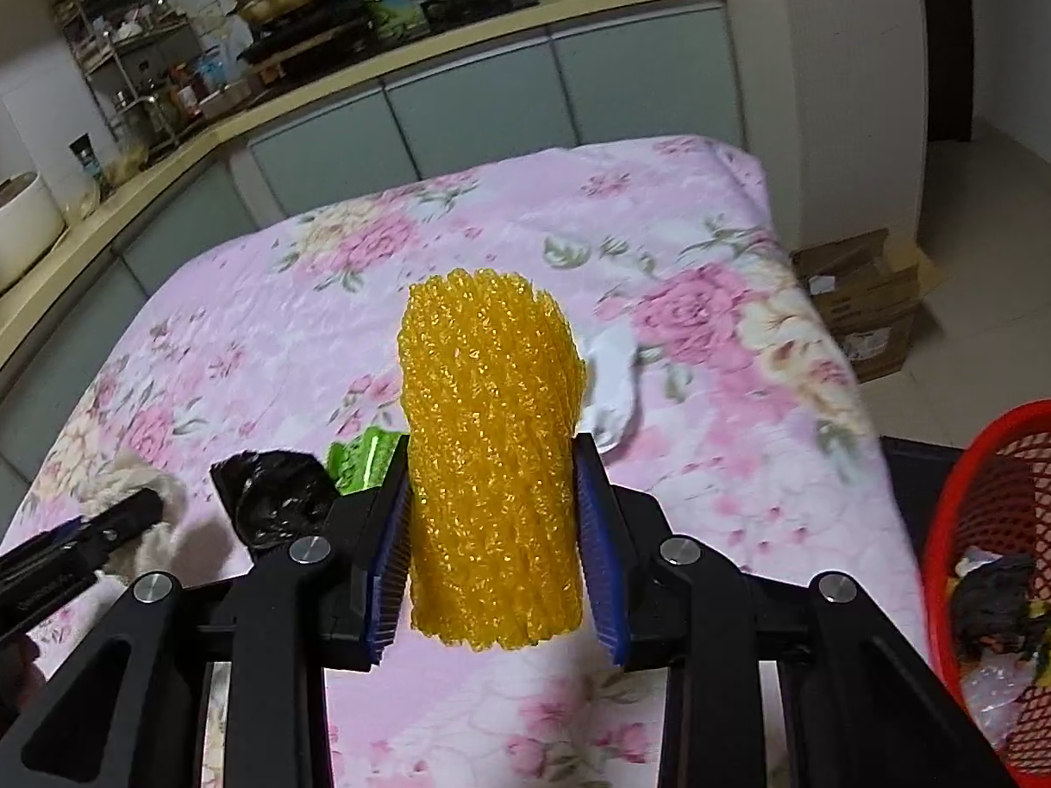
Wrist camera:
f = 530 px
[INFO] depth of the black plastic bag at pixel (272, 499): 189 mm
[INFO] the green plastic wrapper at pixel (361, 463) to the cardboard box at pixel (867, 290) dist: 939 mm
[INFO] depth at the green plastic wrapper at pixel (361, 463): 237 mm
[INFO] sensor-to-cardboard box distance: 796 mm
